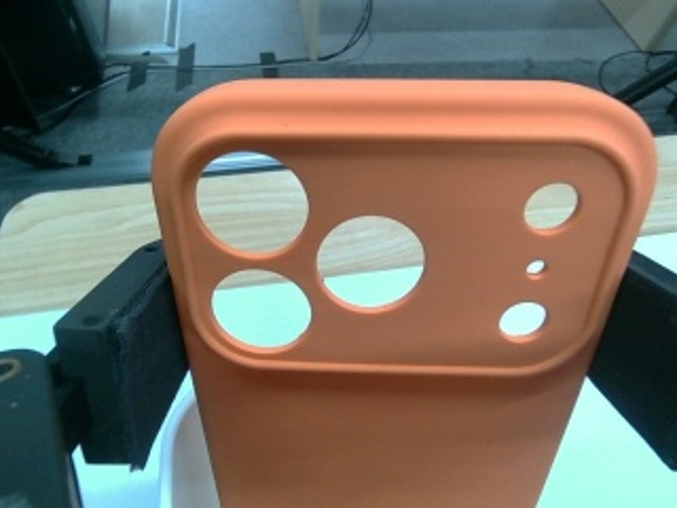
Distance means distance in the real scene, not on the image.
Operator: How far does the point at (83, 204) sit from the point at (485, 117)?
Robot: 314 mm
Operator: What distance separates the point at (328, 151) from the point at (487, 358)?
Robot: 47 mm
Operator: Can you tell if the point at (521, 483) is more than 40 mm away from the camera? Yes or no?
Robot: Yes
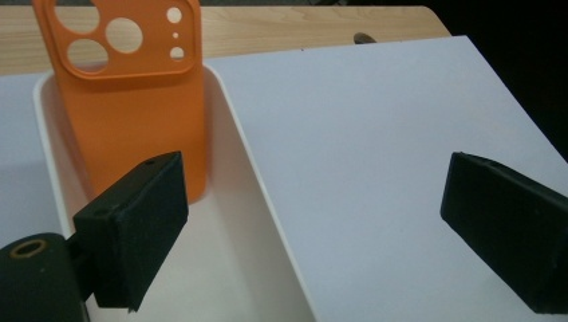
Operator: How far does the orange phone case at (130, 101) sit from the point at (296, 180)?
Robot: 169 mm
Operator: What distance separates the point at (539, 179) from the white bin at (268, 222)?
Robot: 484 mm
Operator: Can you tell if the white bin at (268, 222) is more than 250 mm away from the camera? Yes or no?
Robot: No
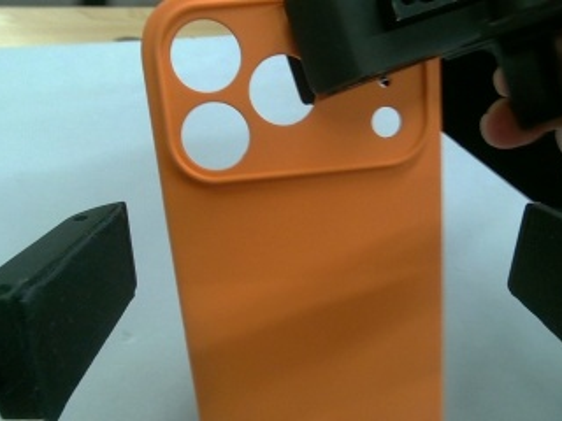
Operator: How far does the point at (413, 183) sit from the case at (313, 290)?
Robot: 32 mm
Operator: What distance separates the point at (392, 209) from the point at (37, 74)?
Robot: 304 mm
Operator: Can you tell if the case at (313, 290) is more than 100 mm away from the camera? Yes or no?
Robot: No
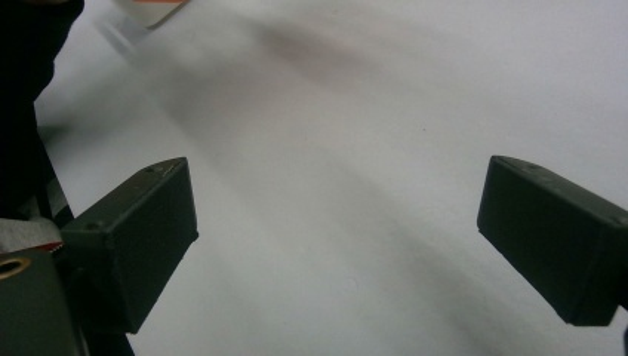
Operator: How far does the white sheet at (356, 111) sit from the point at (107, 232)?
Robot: 160 mm
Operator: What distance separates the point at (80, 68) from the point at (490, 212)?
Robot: 422 mm
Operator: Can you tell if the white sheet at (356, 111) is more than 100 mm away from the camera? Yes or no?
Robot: Yes
